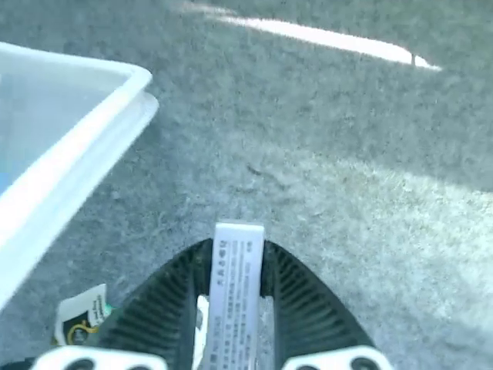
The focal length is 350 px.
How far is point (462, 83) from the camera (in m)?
0.219
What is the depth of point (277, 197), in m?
0.218
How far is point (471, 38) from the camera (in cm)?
22.1
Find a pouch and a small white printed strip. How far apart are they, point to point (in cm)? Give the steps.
Pouch: at (80, 317), depth ≈ 21.7 cm
Small white printed strip: at (235, 293), depth ≈ 11.8 cm
Offset in the image plane ≈ 11.2 cm
Depth offset = 21.7 - 11.8 = 9.9 cm
Straight-line distance = √(offset in the image plane² + depth offset²) = √(11.2² + 9.9²) = 14.9 cm
